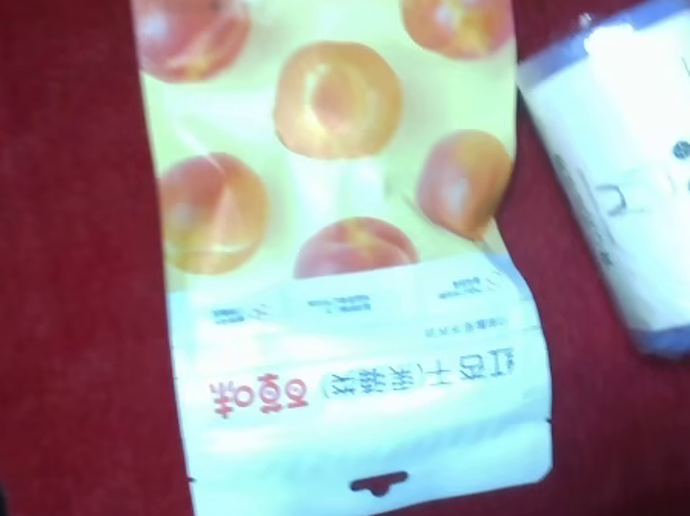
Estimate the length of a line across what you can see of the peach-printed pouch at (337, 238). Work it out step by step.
Physical size ≈ 12.5 cm
Opposite edges: (164, 258), (494, 221)
Size in the image = √((494 − 164)² + (258 − 221)²) = 332 px
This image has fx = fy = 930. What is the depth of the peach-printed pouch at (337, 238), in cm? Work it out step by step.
Distance = focal length × physical size / size in the image = 930 × 12.5 / 332 = 35.0 cm
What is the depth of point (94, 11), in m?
0.344
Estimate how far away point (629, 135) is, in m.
0.318
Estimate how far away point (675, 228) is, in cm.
32.2
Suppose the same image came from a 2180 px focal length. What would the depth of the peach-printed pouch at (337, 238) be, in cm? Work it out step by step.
Distance = focal length × physical size / size in the image = 2180 × 12.5 / 332 = 82.1 cm
